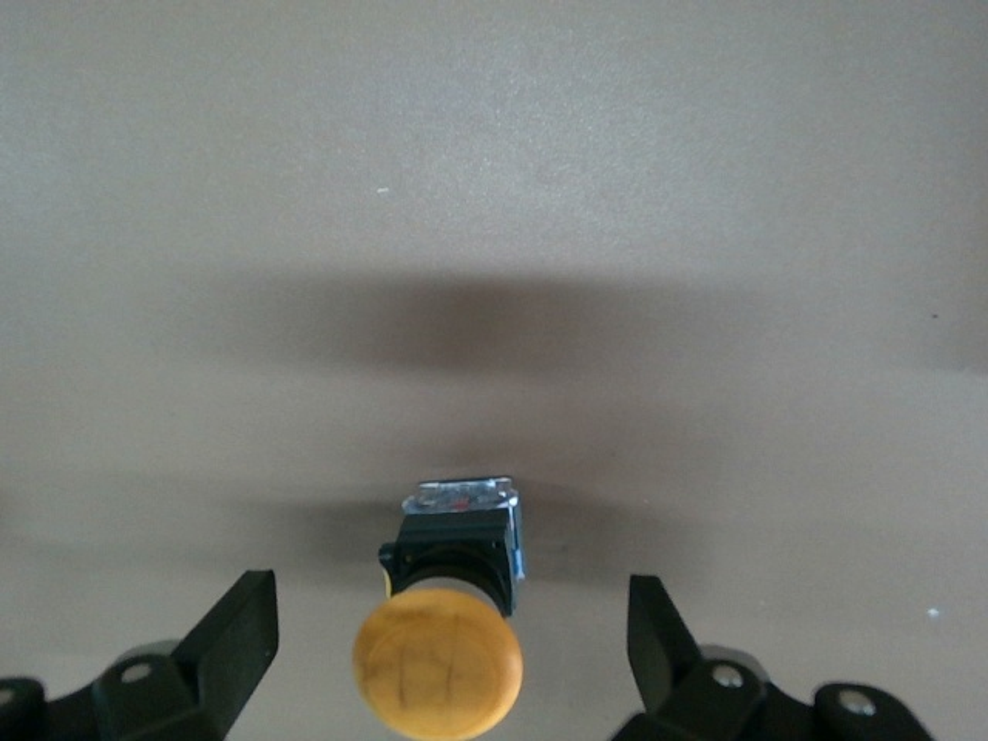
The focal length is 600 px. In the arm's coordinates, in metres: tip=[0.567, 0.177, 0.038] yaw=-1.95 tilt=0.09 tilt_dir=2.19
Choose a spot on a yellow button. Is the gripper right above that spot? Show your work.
Yellow button: at (437, 656)
Where the gripper would land: (458, 590)
Gap right in the image ≈ -0.001 m
Gap up in the image ≈ 0.004 m
Image right, in the arm's axes = (cos(yaw), sin(yaw)) = (cos(-1.95), sin(-1.95)) = (-0.370, -0.929)
Image up, in the arm's axes = (-sin(yaw), cos(yaw)) = (0.929, -0.370)
Move = gap right × image right + gap up × image up = -0.001 × (-0.370, -0.929) + 0.004 × (0.929, -0.370) = (0.004, -0.001) m
Goal = tip + move = (0.567, 0.177) + (0.004, -0.001) = (0.571, 0.176) m
Distance to move = √(0.004² + (-0.001)²) = 0.004 m
Lined up (within 0.02 m)? 0.004 < 0.02, so yes
